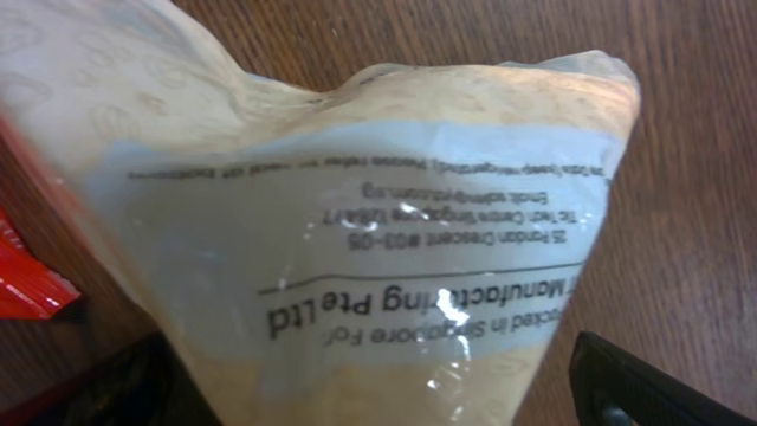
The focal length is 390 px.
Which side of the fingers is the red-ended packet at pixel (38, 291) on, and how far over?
3.7 inches to the left, more or less.
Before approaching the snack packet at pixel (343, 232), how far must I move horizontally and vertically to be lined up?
Go 0.1 inches to the left and 2.0 inches up.
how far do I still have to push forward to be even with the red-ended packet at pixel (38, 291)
0.5 inches ahead.
